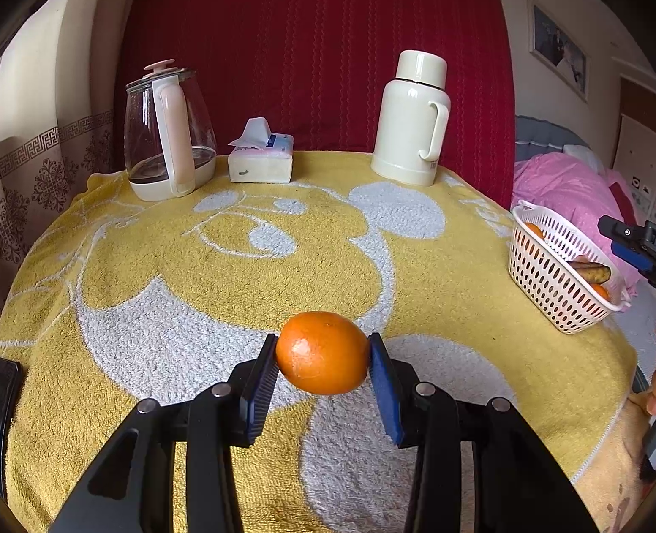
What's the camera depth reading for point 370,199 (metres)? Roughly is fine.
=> 0.34m.
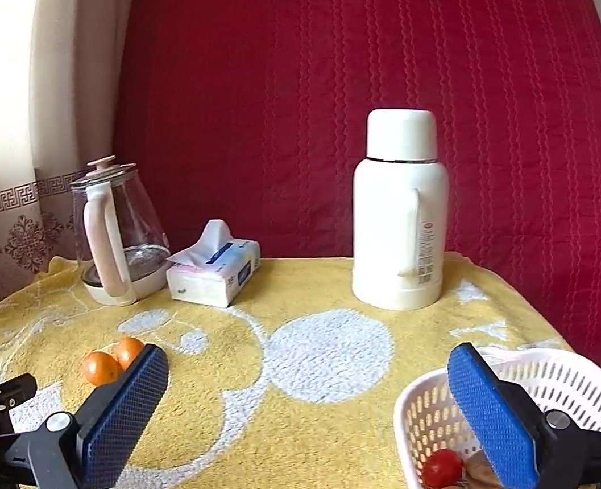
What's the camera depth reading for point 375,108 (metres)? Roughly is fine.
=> 0.91m.
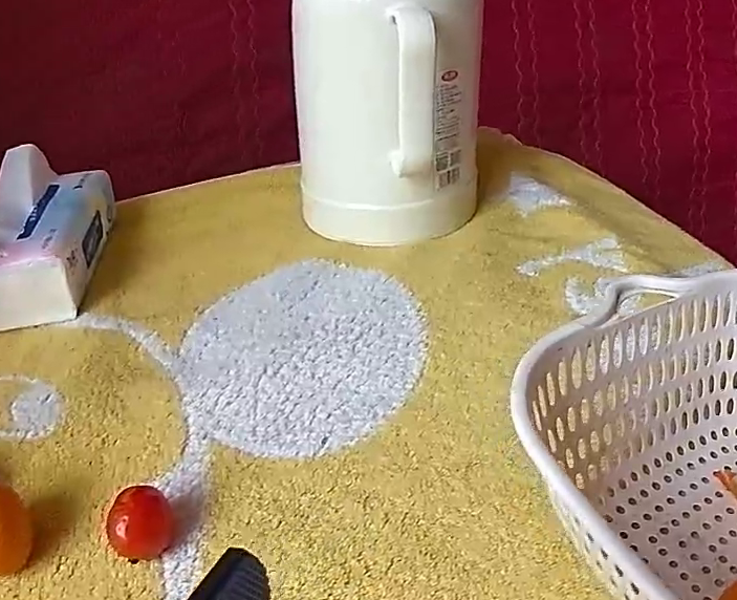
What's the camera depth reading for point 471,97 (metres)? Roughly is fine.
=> 0.41m.
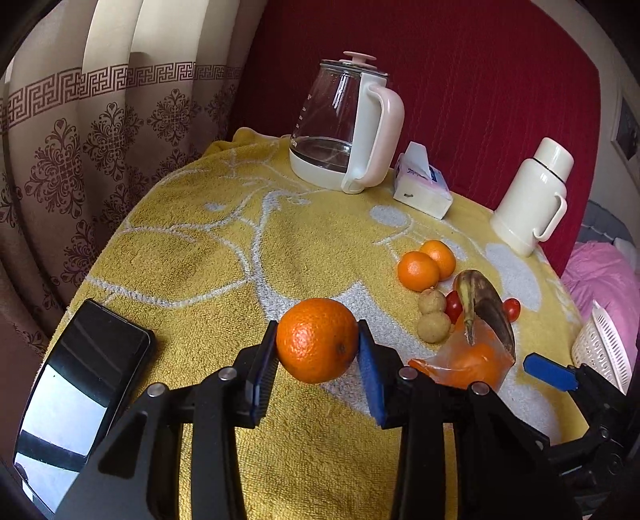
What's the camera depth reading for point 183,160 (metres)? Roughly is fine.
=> 0.54m.
